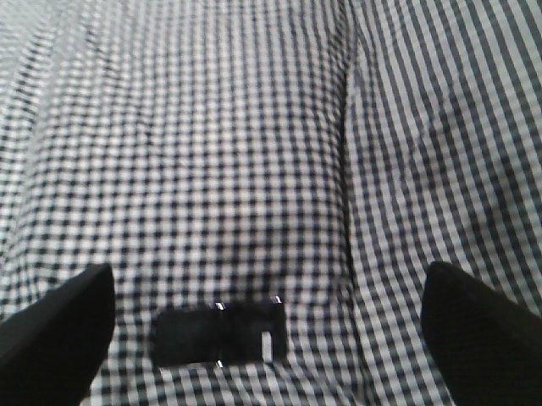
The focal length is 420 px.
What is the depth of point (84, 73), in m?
0.752
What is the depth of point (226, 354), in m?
0.507
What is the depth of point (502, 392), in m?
0.078
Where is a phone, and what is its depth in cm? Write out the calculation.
Pixel: (219, 334)
Edge pixels: (149, 341), (286, 328)
Span in the image = √((286 - 149)² + (341 - 328)²) = 138 px
Physical span ≈ 16.5 cm
Depth = focal length × physical span / span in the image = 420 × 16.5 / 138 = 50.2 cm
